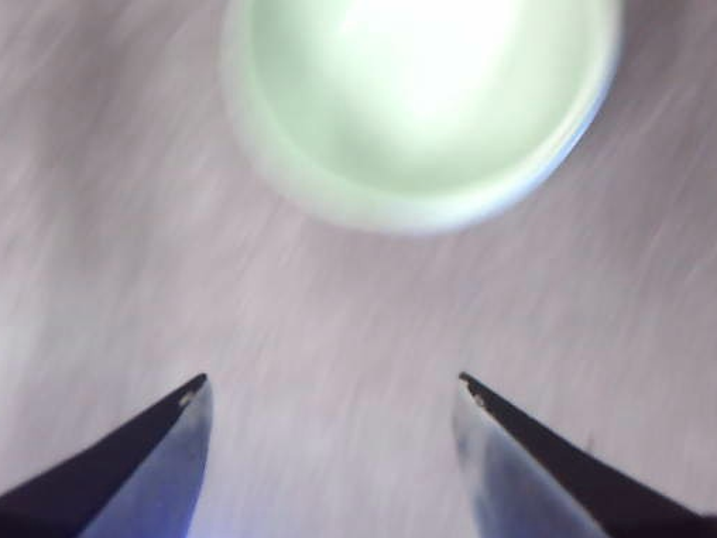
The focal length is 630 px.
Query: Would you say the stacked bowls near (422,67) sits under 150 mm away from the camera? Return a boolean.
Result: False
Query: Please report the distance between the lens and the surface at (431,65). No need to be exact.
Result: 307 mm
Query: From where the camera is, is the surface at (709,112) the more distant one compared to the surface at (184,20)? Return a boolean.
Result: False
Query: How far from the surface at (474,41) is the stacked bowls near (422,67)? No need to be exact.
Result: 26 mm
Query: I need to know which of the surface at (226,493) and the surface at (659,215) is farther from the camera.
Result: The surface at (226,493)
Query: From this vantage point, how far off is the surface at (638,273)? No need to be exact.
Result: 276 mm
